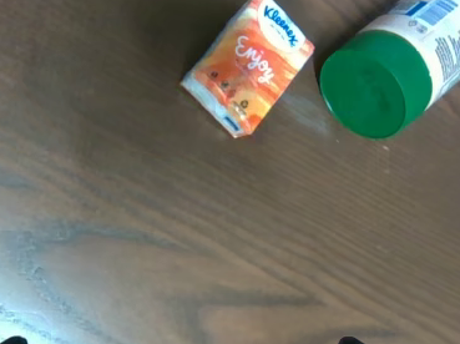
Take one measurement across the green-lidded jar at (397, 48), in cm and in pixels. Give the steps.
Real size ≈ 6.1 cm
Endpoints: (375, 21), (438, 98)
Size in pixels = sqrt((438 - 375)^2 + (98 - 21)^2) = 99 px
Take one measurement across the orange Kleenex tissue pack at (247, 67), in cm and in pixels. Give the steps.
Real size ≈ 7.5 cm
Endpoints: (212, 112), (288, 17)
Size in pixels = sqrt((288 - 212)^2 + (112 - 17)^2) = 122 px
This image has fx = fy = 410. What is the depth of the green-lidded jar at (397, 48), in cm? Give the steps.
Depth = focal length * real size / size in pixels = 410 * 6.1 / 99 = 25.3 cm
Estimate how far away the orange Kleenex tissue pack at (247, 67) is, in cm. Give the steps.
Depth = focal length * real size / size in pixels = 410 * 7.5 / 122 = 25.2 cm
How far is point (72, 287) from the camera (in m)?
0.246
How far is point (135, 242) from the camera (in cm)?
25.6
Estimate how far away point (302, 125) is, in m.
0.286
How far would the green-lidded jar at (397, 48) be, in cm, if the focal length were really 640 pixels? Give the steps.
Depth = focal length * real size / size in pixels = 640 * 6.1 / 99 = 39.4 cm
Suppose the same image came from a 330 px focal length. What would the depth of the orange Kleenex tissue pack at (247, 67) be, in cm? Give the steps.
Depth = focal length * real size / size in pixels = 330 * 7.5 / 122 = 20.3 cm
